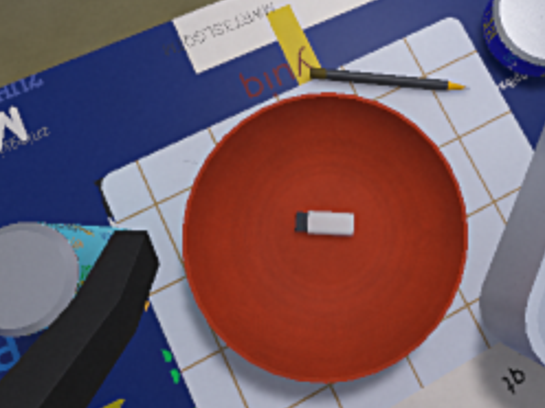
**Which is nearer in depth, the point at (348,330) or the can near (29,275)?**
The can near (29,275)

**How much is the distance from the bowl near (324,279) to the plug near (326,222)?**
Roughly 4.2 centimeters

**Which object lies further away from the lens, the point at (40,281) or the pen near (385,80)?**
The pen near (385,80)

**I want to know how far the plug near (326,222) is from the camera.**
Roughly 39.1 centimeters

